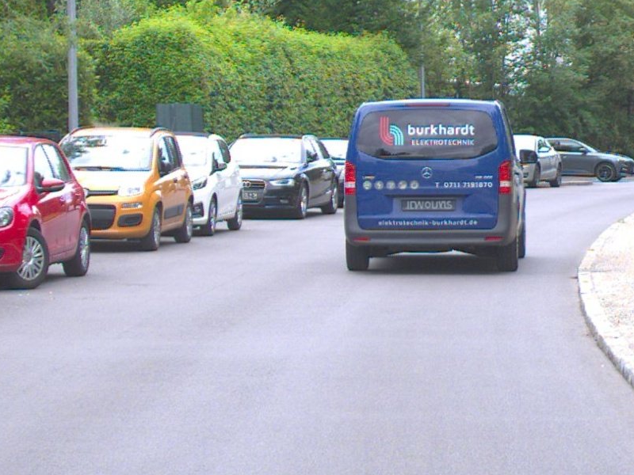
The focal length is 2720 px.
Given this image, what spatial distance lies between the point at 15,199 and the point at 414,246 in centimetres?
451

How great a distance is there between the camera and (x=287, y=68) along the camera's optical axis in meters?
59.1

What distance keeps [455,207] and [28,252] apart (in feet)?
16.3

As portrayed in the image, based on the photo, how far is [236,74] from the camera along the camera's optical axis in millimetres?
54645

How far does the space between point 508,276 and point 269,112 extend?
96.6ft

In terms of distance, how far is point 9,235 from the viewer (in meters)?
25.4

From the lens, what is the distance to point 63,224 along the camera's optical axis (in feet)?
87.1

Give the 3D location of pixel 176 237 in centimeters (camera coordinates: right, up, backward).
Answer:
(-176, 0, -3409)

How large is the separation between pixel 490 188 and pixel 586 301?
12.1ft

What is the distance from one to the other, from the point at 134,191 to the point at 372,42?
113 ft

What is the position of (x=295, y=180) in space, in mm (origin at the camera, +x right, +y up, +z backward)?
(-357, 953, -45636)

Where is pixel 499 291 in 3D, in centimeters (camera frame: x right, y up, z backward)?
(175, -52, -2608)

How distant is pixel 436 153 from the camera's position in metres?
28.1

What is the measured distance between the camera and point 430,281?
90.1ft

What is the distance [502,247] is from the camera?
28430 mm

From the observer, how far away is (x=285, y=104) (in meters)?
58.6

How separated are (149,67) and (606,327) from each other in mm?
34061

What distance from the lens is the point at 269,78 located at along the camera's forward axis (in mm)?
57272
